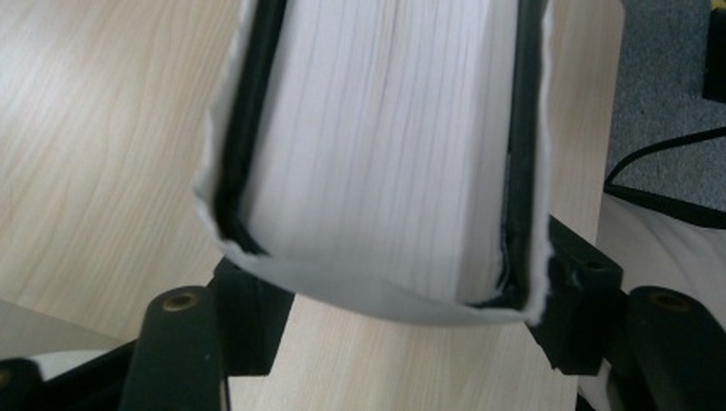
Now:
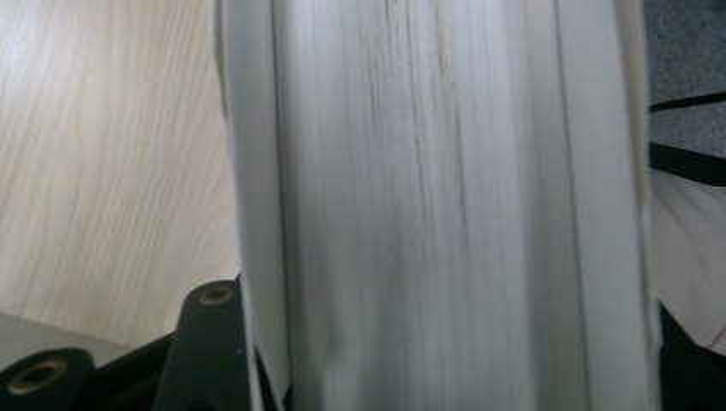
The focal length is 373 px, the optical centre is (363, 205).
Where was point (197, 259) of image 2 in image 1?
[203, 253]
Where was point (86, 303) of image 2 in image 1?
[85, 292]
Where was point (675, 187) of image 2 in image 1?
[665, 223]
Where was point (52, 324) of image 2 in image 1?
[47, 311]
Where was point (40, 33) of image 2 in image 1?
[87, 46]
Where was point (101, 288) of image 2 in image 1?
[103, 277]
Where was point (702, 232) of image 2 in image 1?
[695, 266]
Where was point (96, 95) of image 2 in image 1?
[128, 99]
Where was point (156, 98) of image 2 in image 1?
[183, 105]
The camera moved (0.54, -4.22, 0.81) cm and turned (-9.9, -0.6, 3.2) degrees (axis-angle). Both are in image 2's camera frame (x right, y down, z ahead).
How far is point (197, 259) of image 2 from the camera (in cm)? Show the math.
Same point in image 1: (203, 253)
Lens distortion: small
Corrected for the turn = (203, 253) rotated by (9.9, 0.6, -3.2) degrees = (210, 197)
Shift in y = 197 − 259 = -62 px
Pixels from centre = 197 − 205 = -8 px
Depth = (focal length × move down − pixels from centre × move ahead) / shift = (373 × (-4.22) − (-8) × 0.81) / (-62) = (-1574.06 − (-6.48)) / (-62) = -1567.58 / (-62) = 25.3 cm
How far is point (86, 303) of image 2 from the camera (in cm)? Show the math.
Same point in image 1: (85, 292)
Lens distortion: small
Corrected for the turn = (85, 292) rotated by (9.9, 0.6, -3.2) degrees = (102, 240)
Shift in y = 240 − 303 = -63 px
Pixels from centre = 240 − 205 = 35 px
Depth = (focal length × move down − pixels from centre × move ahead) / shift = (373 × (-4.22) − 35 × 0.81) / (-63) = (-1574.06 − 28.35) / (-63) = -1602.41 / (-63) = 25.4 cm
